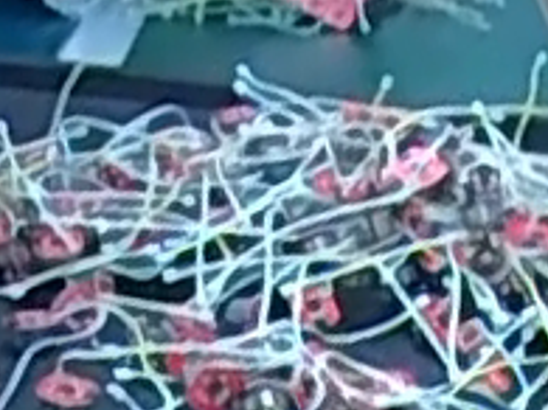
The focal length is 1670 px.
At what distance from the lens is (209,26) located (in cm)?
116.7

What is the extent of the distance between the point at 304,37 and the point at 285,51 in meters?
0.019

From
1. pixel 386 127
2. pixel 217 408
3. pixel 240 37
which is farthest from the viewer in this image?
pixel 240 37

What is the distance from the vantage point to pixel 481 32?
124.3 centimetres

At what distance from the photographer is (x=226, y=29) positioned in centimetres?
117.3

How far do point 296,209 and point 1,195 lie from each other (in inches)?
4.83

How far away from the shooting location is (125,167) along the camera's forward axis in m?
0.728

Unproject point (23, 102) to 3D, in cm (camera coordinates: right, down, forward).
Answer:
(-13.9, -5.7, 92.7)

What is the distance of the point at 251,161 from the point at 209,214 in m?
0.051

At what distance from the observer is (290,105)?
2.511 feet

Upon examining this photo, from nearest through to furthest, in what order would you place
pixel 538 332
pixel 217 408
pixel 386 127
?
1. pixel 217 408
2. pixel 538 332
3. pixel 386 127

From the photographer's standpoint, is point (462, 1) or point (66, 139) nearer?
point (66, 139)

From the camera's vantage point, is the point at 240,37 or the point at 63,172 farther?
the point at 240,37

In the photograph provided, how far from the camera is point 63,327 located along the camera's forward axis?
0.618 metres

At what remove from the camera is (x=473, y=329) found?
641 mm

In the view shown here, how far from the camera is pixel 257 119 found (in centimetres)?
76.1

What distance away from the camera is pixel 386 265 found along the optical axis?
664mm

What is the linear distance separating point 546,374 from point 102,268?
176 mm

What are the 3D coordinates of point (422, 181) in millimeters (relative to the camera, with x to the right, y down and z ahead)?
(61, -10, 685)

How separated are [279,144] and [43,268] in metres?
0.136

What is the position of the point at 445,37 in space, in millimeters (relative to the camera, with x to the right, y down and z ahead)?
(126, -123, 1233)

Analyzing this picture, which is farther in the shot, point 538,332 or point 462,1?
point 462,1

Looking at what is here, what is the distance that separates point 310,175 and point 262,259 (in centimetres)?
6.4
